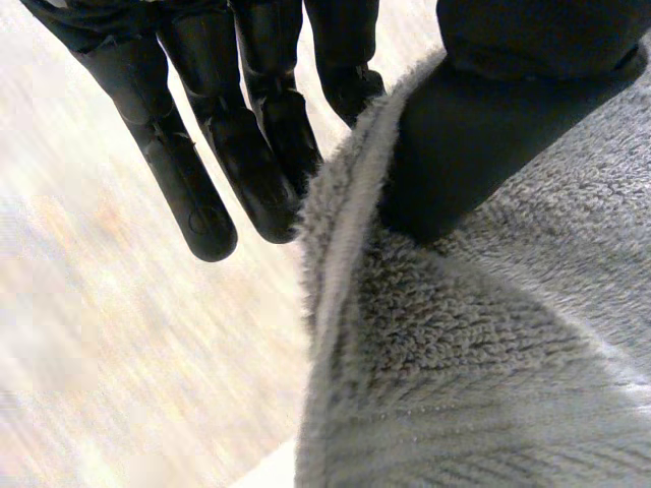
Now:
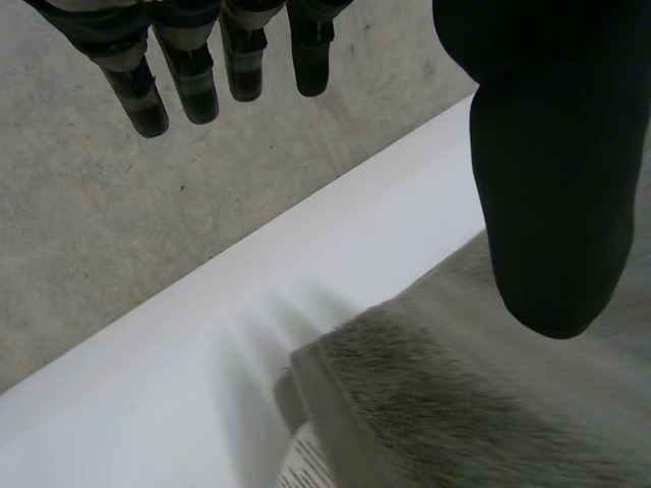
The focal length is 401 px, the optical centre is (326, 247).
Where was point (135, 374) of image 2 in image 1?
out of view
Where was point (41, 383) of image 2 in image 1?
out of view
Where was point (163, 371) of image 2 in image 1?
out of view
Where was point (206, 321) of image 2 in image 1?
out of view
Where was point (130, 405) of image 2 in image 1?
out of view
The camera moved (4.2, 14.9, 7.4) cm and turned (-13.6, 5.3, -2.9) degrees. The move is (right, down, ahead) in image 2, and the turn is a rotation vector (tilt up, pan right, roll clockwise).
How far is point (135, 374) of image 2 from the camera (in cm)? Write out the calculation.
Same point in image 1: out of view, so can't triangulate
Estimated depth ~ 35.7 cm
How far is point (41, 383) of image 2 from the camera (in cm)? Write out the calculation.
Same point in image 1: out of view, so can't triangulate
Estimated depth ~ 44.2 cm
